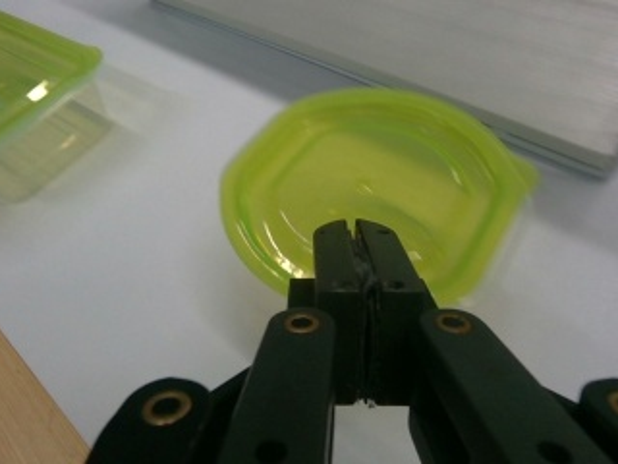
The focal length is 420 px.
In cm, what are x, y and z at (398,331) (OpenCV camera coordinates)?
(1.7, 1.9, 7.8)

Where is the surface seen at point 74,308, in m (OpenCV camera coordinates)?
(-0.120, 0.039, 0.216)

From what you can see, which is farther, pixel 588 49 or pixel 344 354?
pixel 588 49

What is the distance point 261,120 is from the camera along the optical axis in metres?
0.275

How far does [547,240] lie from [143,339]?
7.84 inches

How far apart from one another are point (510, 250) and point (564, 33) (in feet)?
0.523

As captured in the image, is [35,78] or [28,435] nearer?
[28,435]

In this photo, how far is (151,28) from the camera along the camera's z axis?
0.359m

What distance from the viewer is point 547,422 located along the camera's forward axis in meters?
0.050

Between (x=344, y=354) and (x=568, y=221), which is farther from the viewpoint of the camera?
(x=568, y=221)

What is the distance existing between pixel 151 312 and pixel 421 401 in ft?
0.549

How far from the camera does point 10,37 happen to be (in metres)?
0.285

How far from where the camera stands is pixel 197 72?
31.4 cm

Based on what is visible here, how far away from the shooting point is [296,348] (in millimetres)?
66

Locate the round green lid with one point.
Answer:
[371,178]

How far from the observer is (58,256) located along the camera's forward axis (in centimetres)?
23.7

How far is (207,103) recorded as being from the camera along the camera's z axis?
29.2 cm

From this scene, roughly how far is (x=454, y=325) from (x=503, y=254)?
14.2 centimetres
